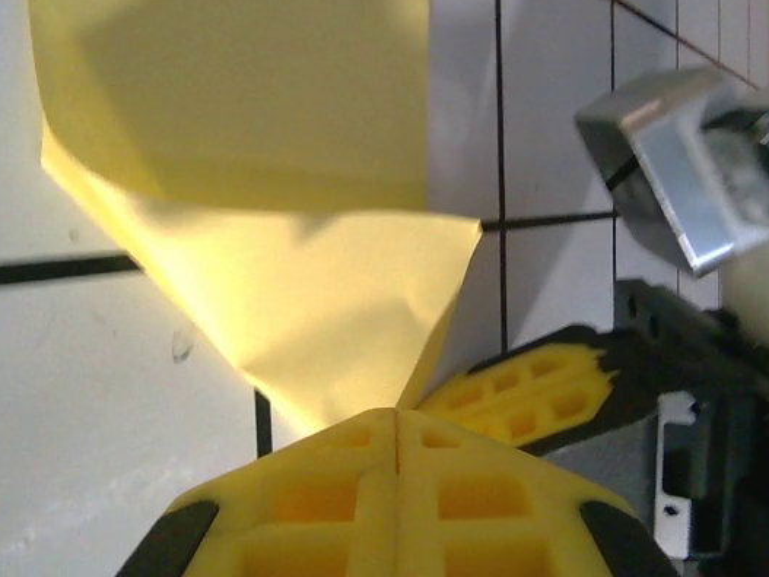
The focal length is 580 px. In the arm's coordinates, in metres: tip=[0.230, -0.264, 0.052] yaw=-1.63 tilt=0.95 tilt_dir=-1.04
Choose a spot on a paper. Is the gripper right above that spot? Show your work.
Paper: at (238, 35)
Where the gripper would land: (239, 394)
Offset right in the image: about -0.001 m
Offset up in the image: about 0.074 m
Image right, in the arm's axes = (cos(yaw), sin(yaw)) = (cos(-1.63), sin(-1.63)) = (-0.059, -0.998)
Image up, in the arm's axes = (-sin(yaw), cos(yaw)) = (0.998, -0.059)
Move = offset right * image right + offset up * image up = -0.001 * (-0.059, -0.998) + 0.074 * (0.998, -0.059) = (0.074, -0.003) m
New position = tip + move = (0.230, -0.264) + (0.074, -0.003) = (0.304, -0.267) m
Length of the move = sqrt(0.074^2 + (-0.003)^2) = 0.074 m
Lined up (within 0.02 m)? 0.074 >= 0.02, so no
